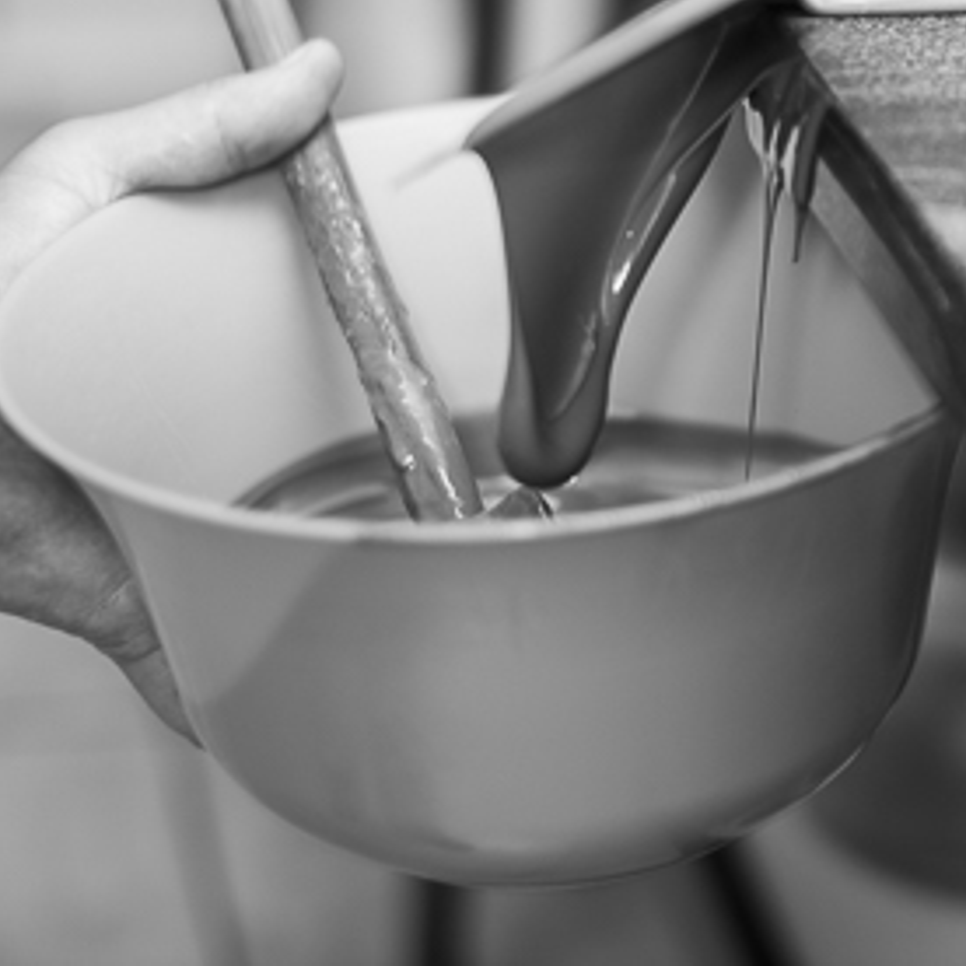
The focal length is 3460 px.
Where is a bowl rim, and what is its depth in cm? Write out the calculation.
Pixel: (404, 526)
Endpoints: (5, 421), (950, 421)
Apparent size = 950 − 5 = 945 px
Physical size ≈ 21.5 cm
Distance from the camera = focal length × physical size ÷ apparent size = 3460 × 21.5 ÷ 945 = 78.7 cm
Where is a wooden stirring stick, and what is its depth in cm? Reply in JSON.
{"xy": [344, 243], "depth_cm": 94.2}
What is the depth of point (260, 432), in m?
0.989
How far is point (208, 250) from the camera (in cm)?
95.9
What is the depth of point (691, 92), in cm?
87.5
